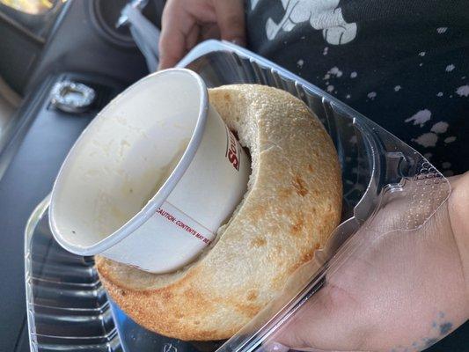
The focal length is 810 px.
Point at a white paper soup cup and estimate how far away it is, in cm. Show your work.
Location: (150, 176)
Opposite edges: (81, 253), (211, 107)
Apparent span = √((211 − 81)² + (253 − 107)²) = 195 px
Real span ≈ 10.0 cm
Depth = focal length × real span ÷ apparent span = 810 × 10.0 ÷ 195 = 41.5 cm
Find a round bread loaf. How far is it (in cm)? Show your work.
Location: (252, 227)
Opposite edges: (170, 336), (316, 118)
Apparent span = √((316 − 170)² + (336 − 118)²) = 262 px
Real span ≈ 13.0 cm
Depth = focal length × real span ÷ apparent span = 810 × 13.0 ÷ 262 = 40.2 cm
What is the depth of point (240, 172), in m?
0.41
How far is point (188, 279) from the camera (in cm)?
39.5
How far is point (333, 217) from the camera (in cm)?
41.2
